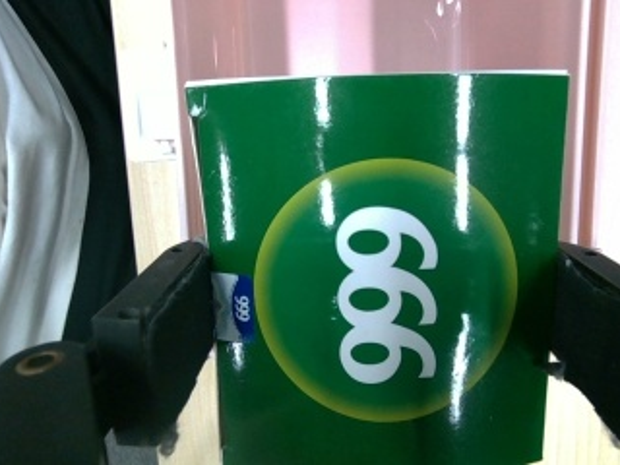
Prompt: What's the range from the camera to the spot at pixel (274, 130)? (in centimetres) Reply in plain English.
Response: From the viewpoint of this photo, the spot at pixel (274, 130) is 7.8 centimeters away.

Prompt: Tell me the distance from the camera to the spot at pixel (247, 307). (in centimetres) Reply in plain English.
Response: The picture puts the spot at pixel (247, 307) at a depth of 8.7 centimeters.

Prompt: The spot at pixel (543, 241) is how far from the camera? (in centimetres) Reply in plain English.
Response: Along the camera's viewing axis, the spot at pixel (543, 241) is 8.1 centimeters out.

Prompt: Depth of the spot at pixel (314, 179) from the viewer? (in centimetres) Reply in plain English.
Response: Relative to the camera, the spot at pixel (314, 179) sits at a depth of 7.9 centimeters.

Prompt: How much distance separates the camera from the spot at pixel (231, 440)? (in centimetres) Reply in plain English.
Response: The estimated depth of the spot at pixel (231, 440) from the camera is 9.4 centimeters.

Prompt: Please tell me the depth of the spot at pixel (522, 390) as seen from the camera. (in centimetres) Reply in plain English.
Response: The spot at pixel (522, 390) has a depth from the camera of 8.7 centimeters.

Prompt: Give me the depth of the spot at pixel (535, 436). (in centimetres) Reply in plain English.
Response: The depth of the spot at pixel (535, 436) is 8.9 centimeters.

